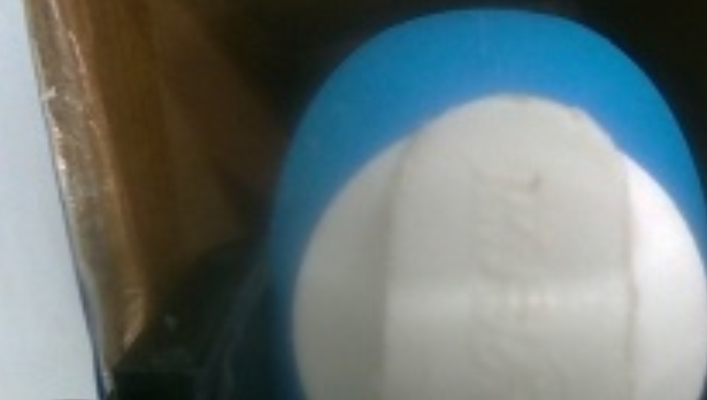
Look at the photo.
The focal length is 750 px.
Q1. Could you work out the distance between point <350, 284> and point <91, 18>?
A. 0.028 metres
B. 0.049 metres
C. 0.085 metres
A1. B

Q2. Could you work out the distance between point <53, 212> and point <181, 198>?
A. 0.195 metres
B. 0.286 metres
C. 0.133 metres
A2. A

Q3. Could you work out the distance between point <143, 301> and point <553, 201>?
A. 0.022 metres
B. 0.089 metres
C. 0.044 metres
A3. C

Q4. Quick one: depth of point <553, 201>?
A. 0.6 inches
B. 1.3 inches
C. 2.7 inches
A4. C

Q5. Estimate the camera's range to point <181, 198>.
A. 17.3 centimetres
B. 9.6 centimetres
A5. B

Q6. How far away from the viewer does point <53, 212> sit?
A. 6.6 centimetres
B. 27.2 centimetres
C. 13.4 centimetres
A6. B

